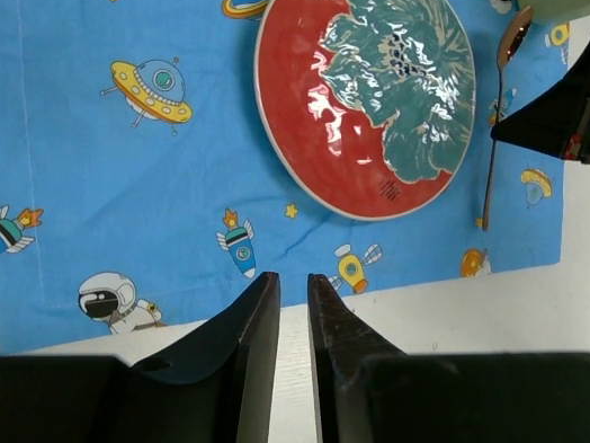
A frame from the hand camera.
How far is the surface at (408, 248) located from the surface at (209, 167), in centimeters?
The distance is about 20.0 centimeters.
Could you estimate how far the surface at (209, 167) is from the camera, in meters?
Its depth is about 0.327 meters.
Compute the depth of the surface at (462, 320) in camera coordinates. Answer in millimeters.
448 millimeters from the camera.
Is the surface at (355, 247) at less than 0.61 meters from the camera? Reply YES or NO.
YES
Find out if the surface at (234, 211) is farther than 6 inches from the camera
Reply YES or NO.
YES
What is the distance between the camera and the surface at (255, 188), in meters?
It's roughly 0.343 meters from the lens.
